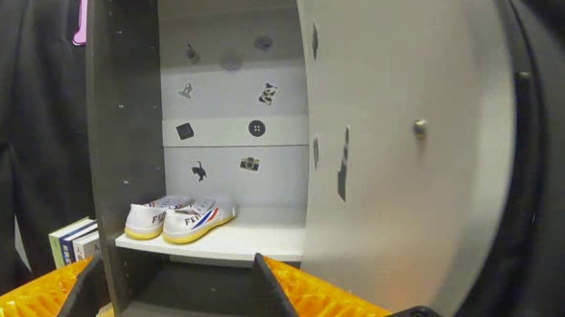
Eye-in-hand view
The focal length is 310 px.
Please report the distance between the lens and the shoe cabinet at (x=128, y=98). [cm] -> 55.1
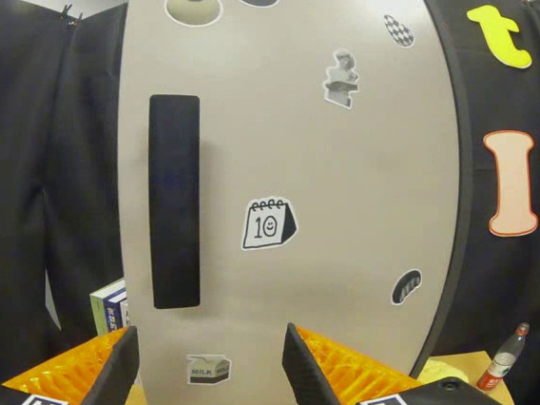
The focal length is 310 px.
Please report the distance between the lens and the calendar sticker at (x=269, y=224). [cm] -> 23.1
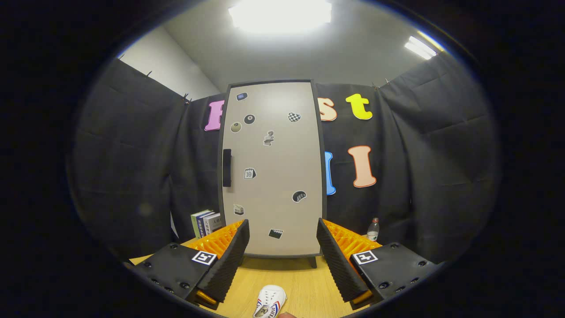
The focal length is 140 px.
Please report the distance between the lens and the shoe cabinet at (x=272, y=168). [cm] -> 48.7
